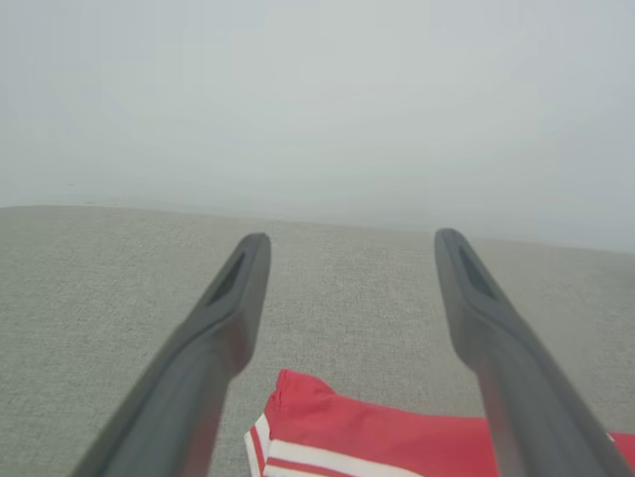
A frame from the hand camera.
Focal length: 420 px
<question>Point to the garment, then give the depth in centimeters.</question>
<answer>(374, 439), 24.4cm</answer>
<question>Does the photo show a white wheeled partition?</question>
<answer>no</answer>
